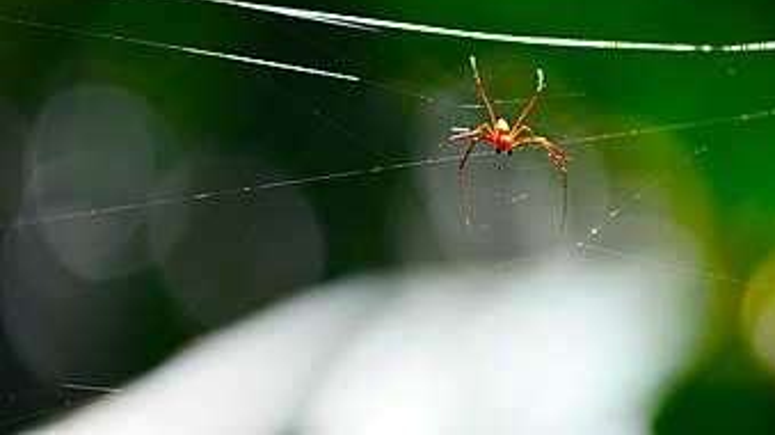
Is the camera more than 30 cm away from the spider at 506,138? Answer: No
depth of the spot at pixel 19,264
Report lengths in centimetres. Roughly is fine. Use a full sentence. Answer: The camera is separated from the spot at pixel 19,264 by 15 cm.
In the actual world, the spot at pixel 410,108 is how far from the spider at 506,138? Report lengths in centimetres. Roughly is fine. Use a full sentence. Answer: The estimated distance from the spider at 506,138 to the spot at pixel 410,108 is 2 cm.
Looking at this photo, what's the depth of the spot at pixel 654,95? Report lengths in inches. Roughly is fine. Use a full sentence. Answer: The estimated depth of the spot at pixel 654,95 from the camera is 5 in.
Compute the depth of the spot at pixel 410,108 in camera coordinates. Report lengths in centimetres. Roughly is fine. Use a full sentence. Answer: Along the camera's viewing axis, the spot at pixel 410,108 is 15 cm out.
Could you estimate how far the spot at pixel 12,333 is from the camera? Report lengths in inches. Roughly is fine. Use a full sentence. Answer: The estimated depth of the spot at pixel 12,333 from the camera is 6 in.
